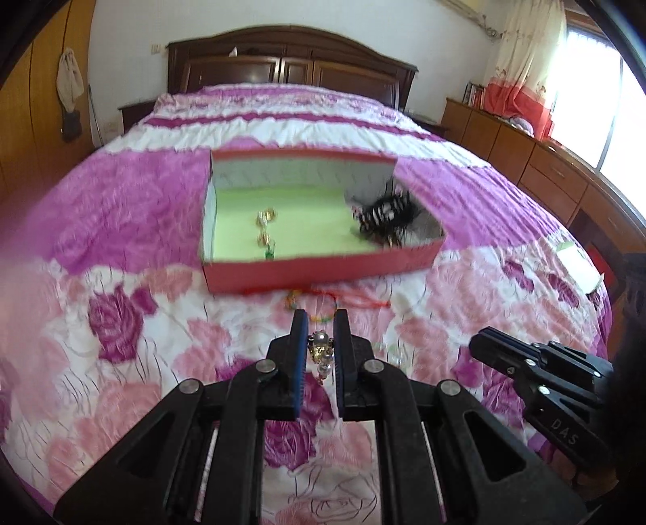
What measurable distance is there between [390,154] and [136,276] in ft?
2.169

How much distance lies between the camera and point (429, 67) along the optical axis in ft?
5.302

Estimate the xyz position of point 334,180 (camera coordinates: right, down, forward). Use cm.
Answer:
(2.2, -11.5, 35.8)

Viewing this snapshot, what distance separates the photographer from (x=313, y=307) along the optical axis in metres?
0.233

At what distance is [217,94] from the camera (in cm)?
112.9

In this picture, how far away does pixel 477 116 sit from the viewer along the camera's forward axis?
1552mm

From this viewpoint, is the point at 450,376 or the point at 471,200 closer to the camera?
the point at 450,376

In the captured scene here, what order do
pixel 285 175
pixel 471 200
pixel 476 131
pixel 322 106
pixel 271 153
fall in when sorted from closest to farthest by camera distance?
1. pixel 271 153
2. pixel 285 175
3. pixel 471 200
4. pixel 322 106
5. pixel 476 131

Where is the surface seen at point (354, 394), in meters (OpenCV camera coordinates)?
(0.011, 0.043, 0.069)

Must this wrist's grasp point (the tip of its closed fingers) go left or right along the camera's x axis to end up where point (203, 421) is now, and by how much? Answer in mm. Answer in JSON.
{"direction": "left", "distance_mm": 35}

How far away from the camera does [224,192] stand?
0.319 metres

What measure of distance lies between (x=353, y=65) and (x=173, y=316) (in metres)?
2.128

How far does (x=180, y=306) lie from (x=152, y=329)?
37 millimetres

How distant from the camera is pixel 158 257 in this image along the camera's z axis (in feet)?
0.792

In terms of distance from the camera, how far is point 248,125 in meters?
0.651

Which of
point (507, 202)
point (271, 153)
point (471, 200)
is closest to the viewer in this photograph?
point (271, 153)

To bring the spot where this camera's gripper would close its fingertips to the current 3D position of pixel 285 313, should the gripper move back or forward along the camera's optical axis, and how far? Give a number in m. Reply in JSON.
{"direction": "forward", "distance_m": 0.092}

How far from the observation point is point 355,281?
10.51 inches

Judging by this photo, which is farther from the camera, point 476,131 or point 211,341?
point 476,131

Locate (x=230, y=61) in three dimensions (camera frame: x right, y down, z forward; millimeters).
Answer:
(-648, -1434, 1311)

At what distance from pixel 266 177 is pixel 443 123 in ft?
7.969

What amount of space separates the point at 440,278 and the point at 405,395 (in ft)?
0.859

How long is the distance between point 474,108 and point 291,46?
161.5 centimetres

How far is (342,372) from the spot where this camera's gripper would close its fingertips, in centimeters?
5.5

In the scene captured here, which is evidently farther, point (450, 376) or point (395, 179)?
point (395, 179)

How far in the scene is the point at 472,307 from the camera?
0.824 feet

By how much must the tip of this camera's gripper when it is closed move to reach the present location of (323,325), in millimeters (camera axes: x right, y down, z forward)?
(4, 27, 89)
